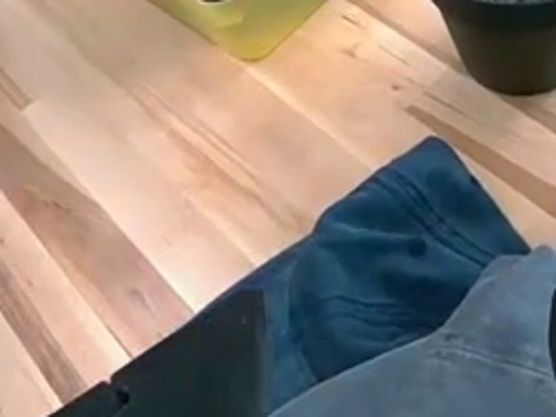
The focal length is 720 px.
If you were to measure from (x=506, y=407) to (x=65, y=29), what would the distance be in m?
0.469

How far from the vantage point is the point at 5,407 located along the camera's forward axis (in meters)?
0.433

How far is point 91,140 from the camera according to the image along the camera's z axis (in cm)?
51.7

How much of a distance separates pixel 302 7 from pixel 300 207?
15.4cm

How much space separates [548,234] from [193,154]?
0.762ft

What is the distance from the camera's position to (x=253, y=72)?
0.504m

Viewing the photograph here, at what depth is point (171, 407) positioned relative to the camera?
7.0 centimetres

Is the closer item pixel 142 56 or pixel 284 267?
pixel 284 267

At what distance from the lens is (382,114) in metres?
0.454

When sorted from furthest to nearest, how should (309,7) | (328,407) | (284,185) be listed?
(309,7), (284,185), (328,407)

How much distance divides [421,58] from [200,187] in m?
0.167

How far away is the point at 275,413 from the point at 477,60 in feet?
0.760

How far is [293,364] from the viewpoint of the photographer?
33.9cm

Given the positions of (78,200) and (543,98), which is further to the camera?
(78,200)

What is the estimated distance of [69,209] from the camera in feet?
1.612

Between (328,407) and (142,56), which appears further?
(142,56)

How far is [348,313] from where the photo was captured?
335 mm

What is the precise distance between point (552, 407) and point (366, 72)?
283 mm

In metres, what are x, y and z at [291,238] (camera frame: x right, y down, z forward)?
(0.009, 0.018, 0.429)

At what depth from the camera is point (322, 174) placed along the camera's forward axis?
445mm

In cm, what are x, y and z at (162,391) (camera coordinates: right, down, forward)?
(-1.1, 1.8, 7.3)

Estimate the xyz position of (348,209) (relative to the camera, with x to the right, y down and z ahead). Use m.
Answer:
(0.037, 0.000, 0.365)

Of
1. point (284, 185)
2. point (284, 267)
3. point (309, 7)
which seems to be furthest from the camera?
point (309, 7)
